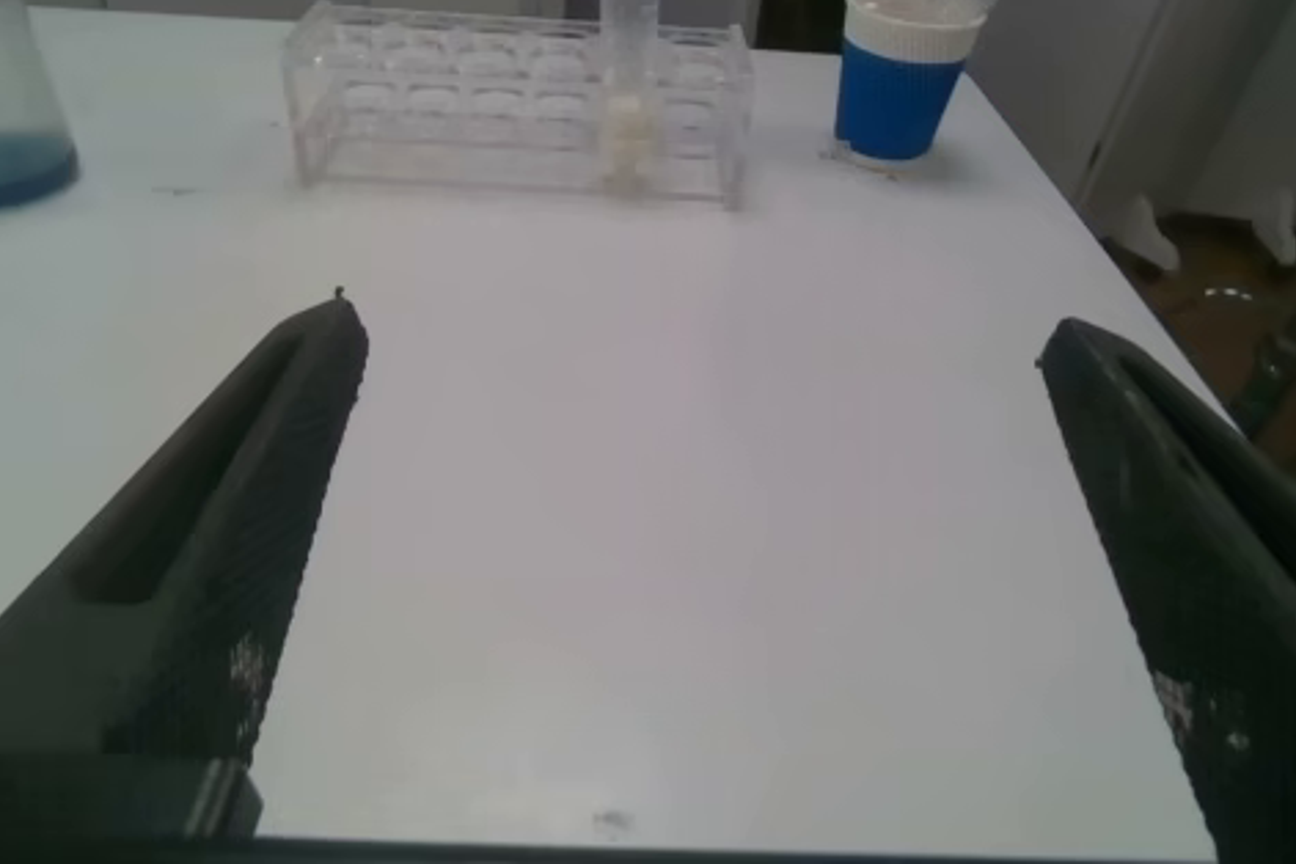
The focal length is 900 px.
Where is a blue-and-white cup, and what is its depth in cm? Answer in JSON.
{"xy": [906, 50], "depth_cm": 48.7}
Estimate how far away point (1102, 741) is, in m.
0.265
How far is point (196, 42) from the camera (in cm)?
61.8
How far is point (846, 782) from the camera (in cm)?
25.1
